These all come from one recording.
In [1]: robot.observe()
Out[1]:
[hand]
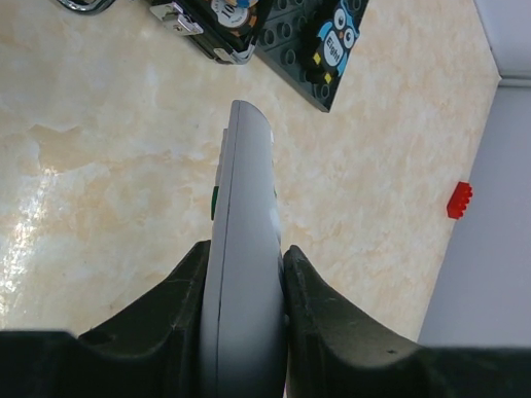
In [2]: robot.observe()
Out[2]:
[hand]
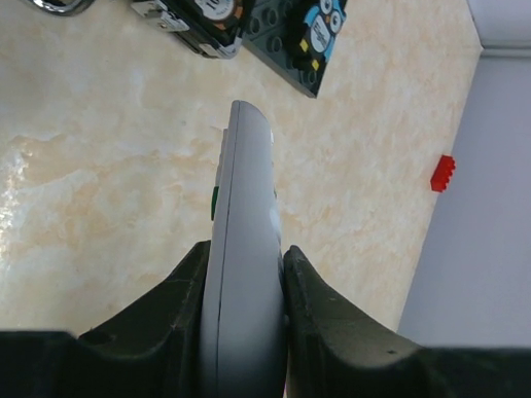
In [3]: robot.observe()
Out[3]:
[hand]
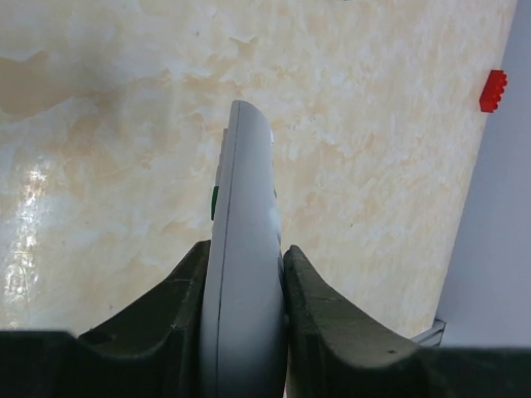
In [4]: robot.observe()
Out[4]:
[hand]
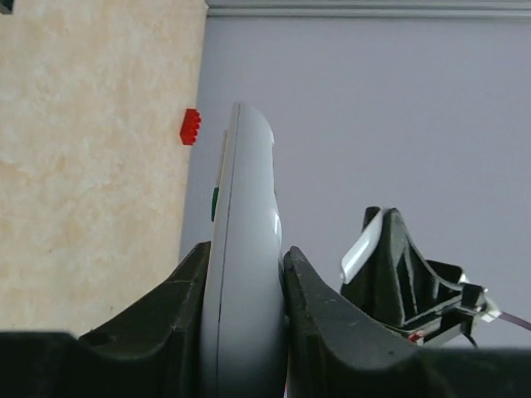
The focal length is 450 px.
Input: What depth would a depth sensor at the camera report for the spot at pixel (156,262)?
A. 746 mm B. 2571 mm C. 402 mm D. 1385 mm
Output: A. 746 mm
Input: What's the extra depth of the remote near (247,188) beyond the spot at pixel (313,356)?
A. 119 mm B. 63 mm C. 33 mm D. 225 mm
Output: B. 63 mm
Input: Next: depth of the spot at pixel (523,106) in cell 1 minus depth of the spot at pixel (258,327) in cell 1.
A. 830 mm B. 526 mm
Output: A. 830 mm
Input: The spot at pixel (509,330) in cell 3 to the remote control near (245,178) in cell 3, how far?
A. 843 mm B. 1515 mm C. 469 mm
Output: A. 843 mm
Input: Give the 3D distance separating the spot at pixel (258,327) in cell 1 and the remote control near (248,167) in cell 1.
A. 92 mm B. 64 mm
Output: B. 64 mm
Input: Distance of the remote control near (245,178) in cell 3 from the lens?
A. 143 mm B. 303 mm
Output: A. 143 mm
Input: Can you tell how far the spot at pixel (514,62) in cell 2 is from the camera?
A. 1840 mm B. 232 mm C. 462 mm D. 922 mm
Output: D. 922 mm
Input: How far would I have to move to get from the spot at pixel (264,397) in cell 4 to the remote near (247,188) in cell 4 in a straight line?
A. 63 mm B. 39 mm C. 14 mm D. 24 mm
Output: A. 63 mm
